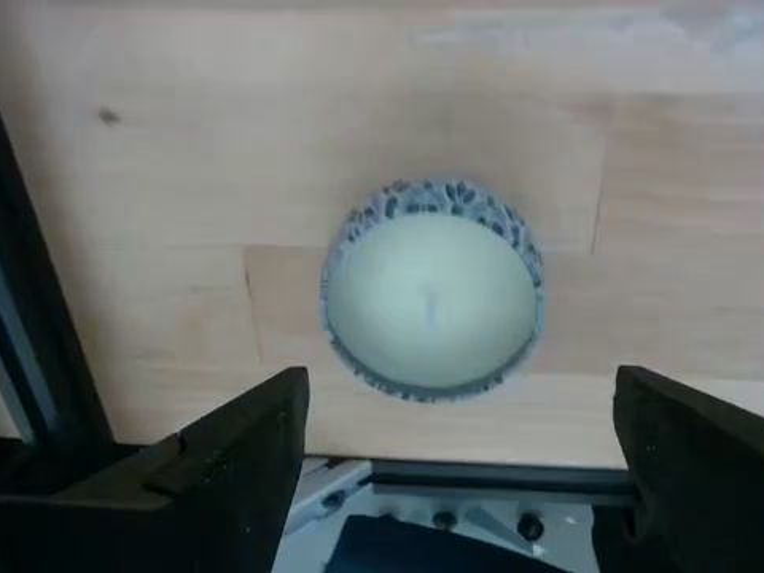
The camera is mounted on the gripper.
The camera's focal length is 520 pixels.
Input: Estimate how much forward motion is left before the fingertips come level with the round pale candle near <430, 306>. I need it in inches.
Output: I'd say 1.2 inches.
